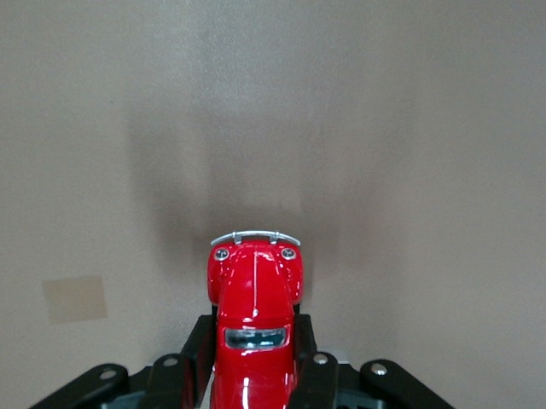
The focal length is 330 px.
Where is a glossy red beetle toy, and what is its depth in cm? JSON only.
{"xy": [254, 272], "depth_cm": 13.8}
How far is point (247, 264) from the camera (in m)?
0.139
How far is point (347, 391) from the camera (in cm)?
10.7
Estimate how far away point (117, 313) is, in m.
0.171
